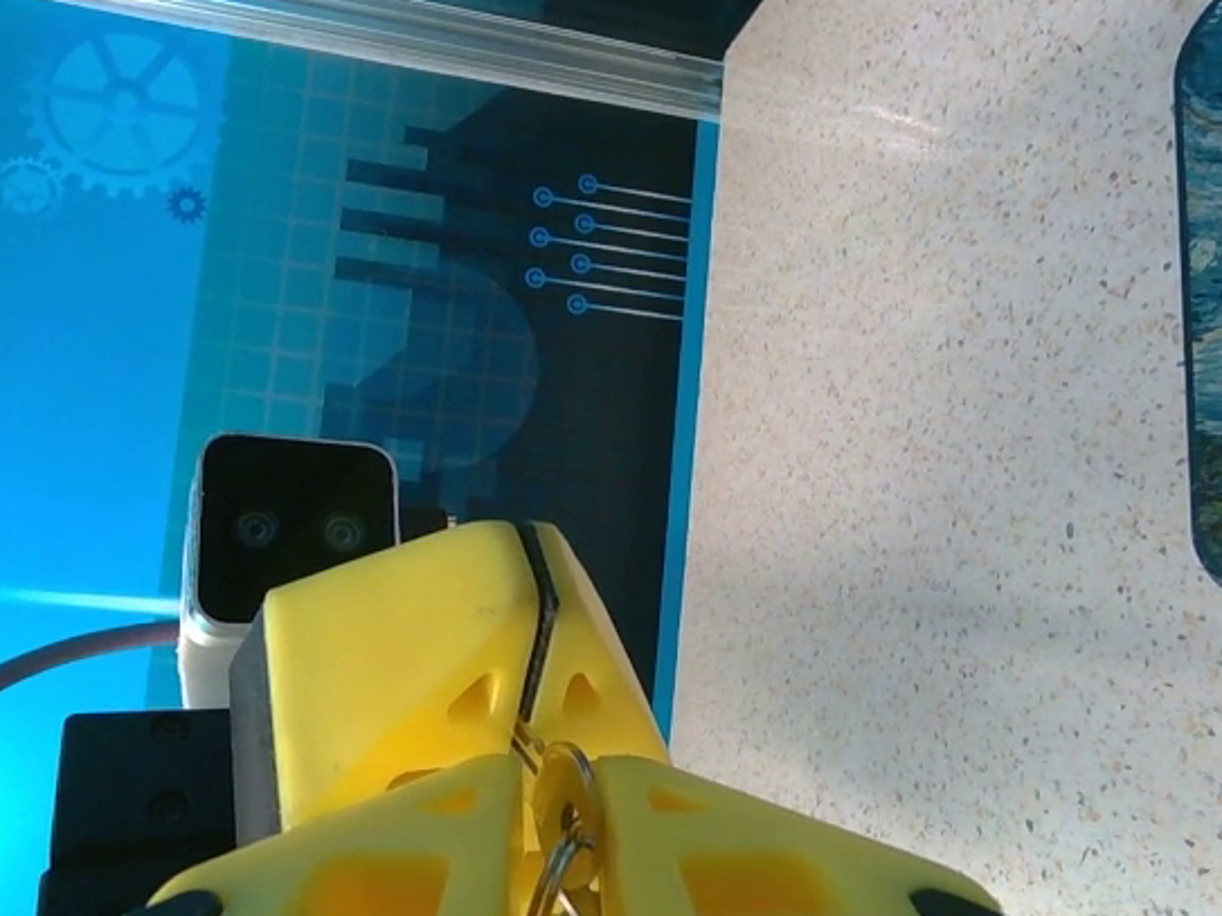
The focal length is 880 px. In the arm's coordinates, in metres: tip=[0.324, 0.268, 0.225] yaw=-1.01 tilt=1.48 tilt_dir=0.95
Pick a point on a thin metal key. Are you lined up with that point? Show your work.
Thin metal key: pixel (552, 804)
Where the gripper would land if lowered vertically: (558, 797)
Offset right in the picture ~ 0.003 m
Offset up in the picture ~ -0.002 m
Picture right, in the arm's axes = (cos(yaw), sin(yaw)) = (cos(-1.01), sin(-1.01)) = (0.532, -0.847)
Picture up, in the arm's axes = (-sin(yaw), cos(yaw)) = (0.847, 0.532)
Move = offset right * picture right + offset up * picture up = 0.003 * (0.532, -0.847) + (-0.002) * (0.847, 0.532) = (0.000, -0.004) m
Goal = tip + move = (0.324, 0.268) + (0.000, -0.004) = (0.324, 0.264) m
Length of the move = sqrt(0.000**2 + (-0.004)**2) = 0.004 m
Lined up (within 0.02 m)? 0.004 < 0.02, so yes
